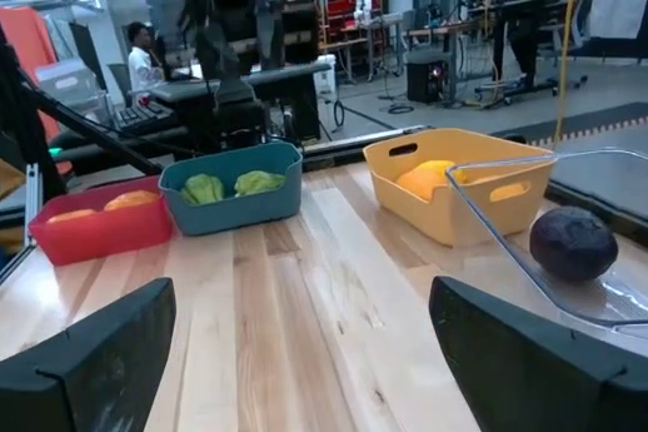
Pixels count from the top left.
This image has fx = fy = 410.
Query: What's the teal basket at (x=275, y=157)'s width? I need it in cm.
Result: 18.3 centimetres
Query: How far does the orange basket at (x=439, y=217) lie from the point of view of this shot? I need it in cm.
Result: 43.1 centimetres
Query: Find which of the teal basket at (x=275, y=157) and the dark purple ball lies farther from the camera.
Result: the teal basket
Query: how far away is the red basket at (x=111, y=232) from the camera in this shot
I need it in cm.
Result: 55.7 centimetres
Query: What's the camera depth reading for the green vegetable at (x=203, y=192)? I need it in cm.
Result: 60.3 centimetres
